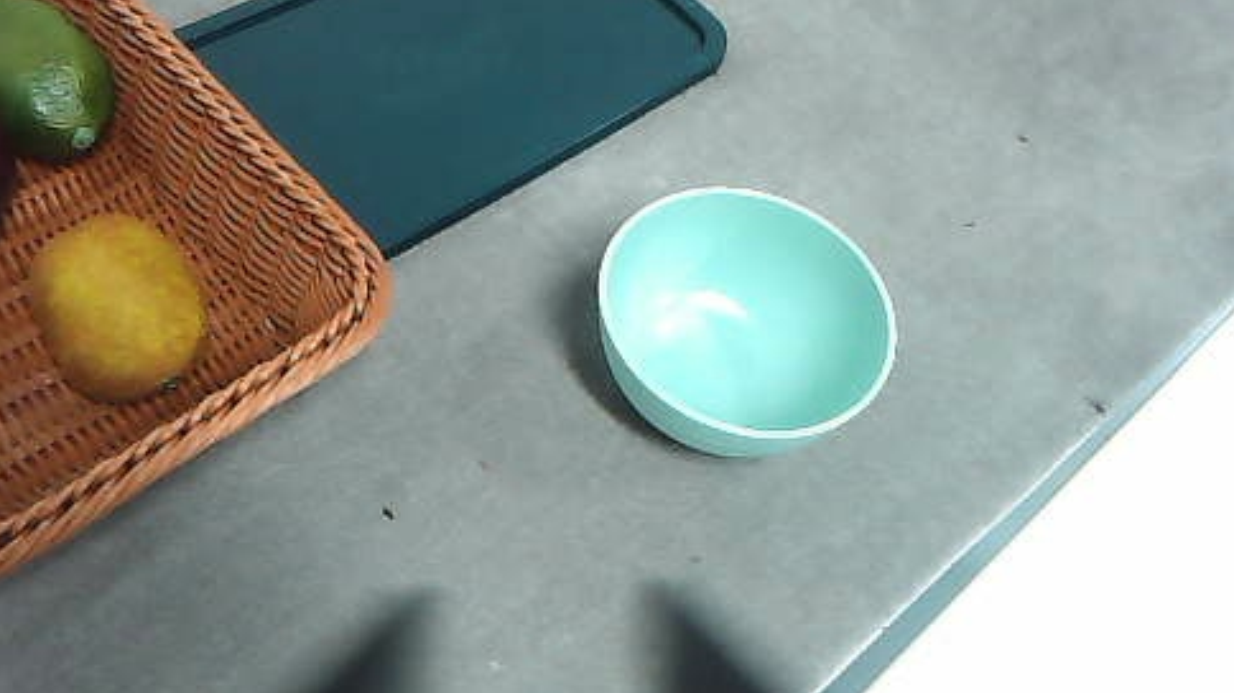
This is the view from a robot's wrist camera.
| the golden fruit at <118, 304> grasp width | 5.7 centimeters. |
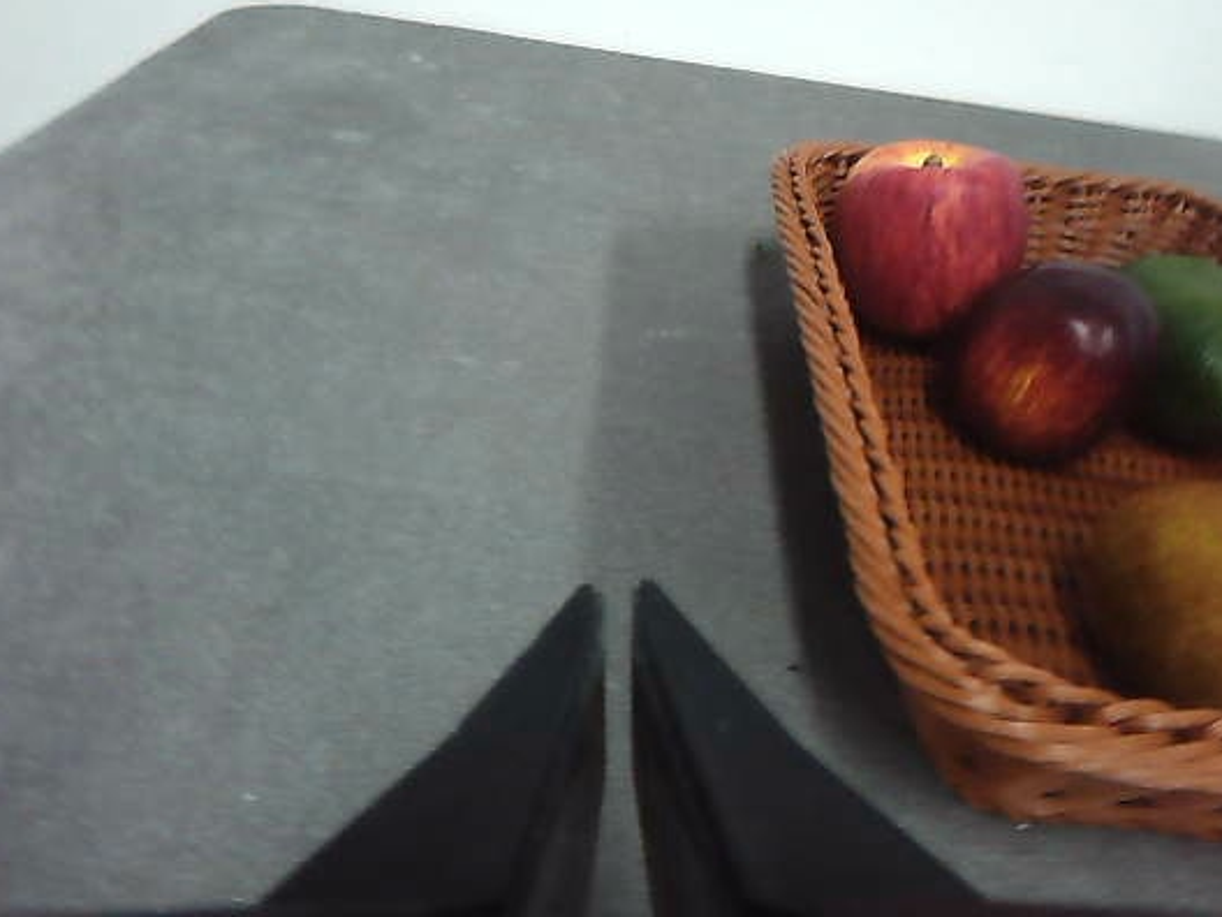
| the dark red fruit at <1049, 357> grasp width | 6.8 centimeters. |
